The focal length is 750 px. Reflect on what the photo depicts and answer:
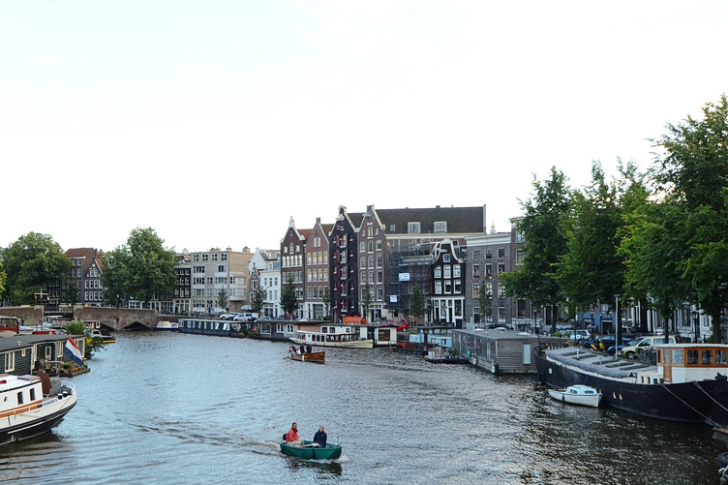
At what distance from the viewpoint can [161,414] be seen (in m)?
45.4

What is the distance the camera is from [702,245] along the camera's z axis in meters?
48.9

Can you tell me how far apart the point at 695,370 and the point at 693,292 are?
39.6ft

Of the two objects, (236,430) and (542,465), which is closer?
(542,465)

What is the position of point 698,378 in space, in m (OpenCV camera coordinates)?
(18.16, 7.54, 43.05)

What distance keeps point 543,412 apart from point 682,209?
17.3m

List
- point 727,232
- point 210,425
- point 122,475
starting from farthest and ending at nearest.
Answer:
point 727,232 > point 210,425 > point 122,475

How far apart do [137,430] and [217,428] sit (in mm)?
4398

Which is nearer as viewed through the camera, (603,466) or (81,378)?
(603,466)

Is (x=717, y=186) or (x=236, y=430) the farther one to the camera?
(x=717, y=186)

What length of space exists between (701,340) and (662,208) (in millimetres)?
21674

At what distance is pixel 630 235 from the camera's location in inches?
2624

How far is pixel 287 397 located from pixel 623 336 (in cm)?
4102

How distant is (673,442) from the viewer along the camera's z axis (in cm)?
3826

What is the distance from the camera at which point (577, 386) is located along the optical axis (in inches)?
2039

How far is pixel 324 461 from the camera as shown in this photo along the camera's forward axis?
108 feet

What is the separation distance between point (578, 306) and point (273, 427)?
42758mm

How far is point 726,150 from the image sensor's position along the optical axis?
5422 cm

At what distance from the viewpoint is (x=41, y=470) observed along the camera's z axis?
30433mm

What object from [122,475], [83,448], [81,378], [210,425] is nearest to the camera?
[122,475]

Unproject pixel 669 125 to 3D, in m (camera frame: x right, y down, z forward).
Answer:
(21.23, -8.14, 55.82)

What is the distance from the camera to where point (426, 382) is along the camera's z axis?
6446 cm

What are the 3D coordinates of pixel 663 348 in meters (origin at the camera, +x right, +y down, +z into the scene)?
(17.11, 6.15, 45.17)
